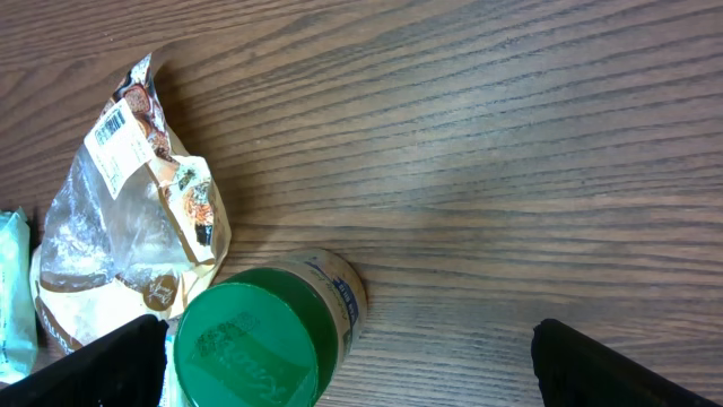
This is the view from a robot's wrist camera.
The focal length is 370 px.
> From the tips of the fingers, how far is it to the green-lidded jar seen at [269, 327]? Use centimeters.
6.1 cm.
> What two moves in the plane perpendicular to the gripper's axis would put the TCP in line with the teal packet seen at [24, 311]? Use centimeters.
To line the gripper up with the teal packet seen at [24, 311] in its own frame, it should move 24.7 cm to the left and 11.3 cm down.
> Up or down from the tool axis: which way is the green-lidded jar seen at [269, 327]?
In the end effector's frame, pointing straight at the green-lidded jar seen at [269, 327] requires the gripper to move down.
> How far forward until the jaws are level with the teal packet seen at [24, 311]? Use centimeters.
13.6 cm forward.
